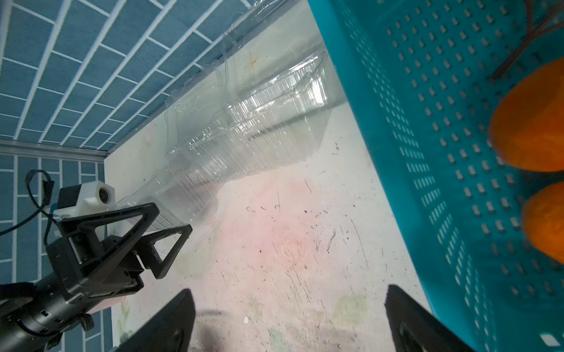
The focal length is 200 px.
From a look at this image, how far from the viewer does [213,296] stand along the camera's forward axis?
0.351 m

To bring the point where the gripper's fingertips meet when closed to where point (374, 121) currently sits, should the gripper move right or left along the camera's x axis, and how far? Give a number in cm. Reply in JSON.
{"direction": "right", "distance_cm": 5.4}

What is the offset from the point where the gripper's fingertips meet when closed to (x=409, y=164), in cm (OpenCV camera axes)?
(8.1, -6.1, 3.3)

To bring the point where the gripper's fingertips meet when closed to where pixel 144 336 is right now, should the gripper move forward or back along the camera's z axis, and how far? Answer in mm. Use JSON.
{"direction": "back", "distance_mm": 29}

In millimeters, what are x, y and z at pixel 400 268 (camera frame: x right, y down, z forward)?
(118, 82, 201)

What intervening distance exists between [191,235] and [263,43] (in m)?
0.345

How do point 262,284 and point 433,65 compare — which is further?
point 262,284

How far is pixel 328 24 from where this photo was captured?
13.5cm

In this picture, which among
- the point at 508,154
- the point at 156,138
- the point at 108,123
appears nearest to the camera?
the point at 508,154

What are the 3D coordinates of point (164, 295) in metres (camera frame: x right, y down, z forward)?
(-0.265, 0.233, 0.436)

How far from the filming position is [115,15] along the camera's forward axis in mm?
280

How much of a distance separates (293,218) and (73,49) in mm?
429

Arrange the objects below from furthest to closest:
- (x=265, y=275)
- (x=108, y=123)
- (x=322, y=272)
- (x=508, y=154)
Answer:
1. (x=108, y=123)
2. (x=265, y=275)
3. (x=322, y=272)
4. (x=508, y=154)

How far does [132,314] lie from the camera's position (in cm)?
51.6

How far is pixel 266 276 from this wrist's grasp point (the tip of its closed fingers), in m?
0.212

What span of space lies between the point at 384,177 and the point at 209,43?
0.378m

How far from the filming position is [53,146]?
583 mm

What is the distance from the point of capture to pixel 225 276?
33.6 centimetres

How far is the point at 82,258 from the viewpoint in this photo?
0.620 ft

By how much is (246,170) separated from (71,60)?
1.144 ft

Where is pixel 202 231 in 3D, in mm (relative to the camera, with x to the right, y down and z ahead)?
(-153, 87, 372)

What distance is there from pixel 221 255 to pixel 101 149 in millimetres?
607

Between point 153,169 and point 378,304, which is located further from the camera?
point 153,169

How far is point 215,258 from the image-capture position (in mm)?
350

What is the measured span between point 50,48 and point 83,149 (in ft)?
1.399

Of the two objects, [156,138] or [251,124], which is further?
[156,138]

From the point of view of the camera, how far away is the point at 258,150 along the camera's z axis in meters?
0.306
